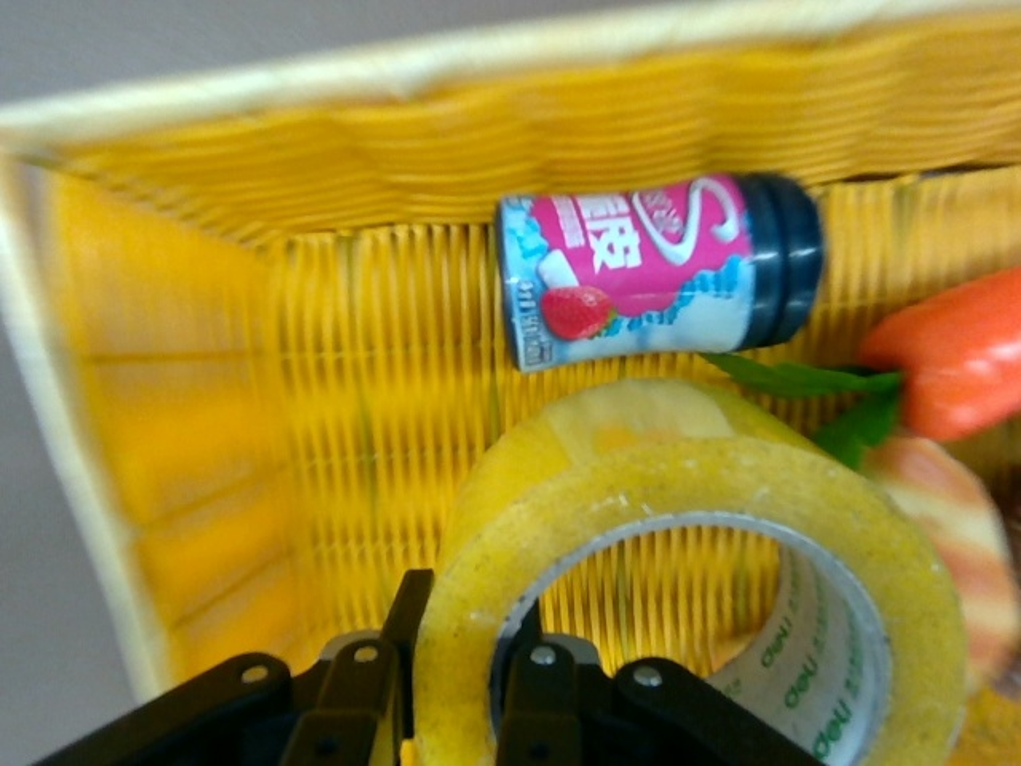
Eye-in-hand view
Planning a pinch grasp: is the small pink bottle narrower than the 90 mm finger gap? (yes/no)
yes

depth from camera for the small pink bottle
151 mm

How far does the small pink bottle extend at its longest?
79 mm

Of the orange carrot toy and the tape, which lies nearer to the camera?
the orange carrot toy

